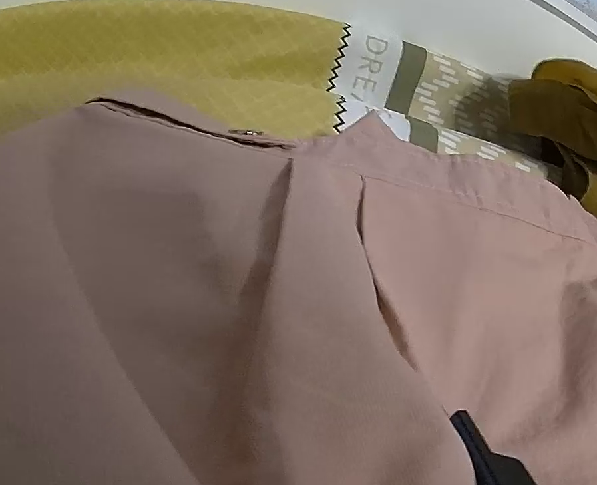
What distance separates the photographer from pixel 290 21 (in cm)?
29.6

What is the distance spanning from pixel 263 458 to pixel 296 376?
21 millimetres

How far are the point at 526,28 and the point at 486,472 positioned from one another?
37.5 cm

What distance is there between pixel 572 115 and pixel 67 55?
41.0 cm

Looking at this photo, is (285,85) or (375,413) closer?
(375,413)

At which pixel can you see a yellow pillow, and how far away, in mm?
(124, 45), 290 mm

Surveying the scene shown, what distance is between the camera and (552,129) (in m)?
0.270

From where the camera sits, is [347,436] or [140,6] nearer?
[347,436]

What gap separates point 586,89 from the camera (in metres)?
0.232

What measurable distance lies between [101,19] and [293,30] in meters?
0.160

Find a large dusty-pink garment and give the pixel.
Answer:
(191, 324)

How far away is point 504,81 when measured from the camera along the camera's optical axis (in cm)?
33.2

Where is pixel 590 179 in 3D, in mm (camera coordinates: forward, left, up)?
(252, -220, 58)

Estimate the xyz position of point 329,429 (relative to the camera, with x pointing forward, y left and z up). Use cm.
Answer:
(8.1, -0.6, -4.0)

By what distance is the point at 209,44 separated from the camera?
0.979 feet

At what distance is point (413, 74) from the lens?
0.323 metres

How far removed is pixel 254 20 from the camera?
293mm

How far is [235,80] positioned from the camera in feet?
0.964
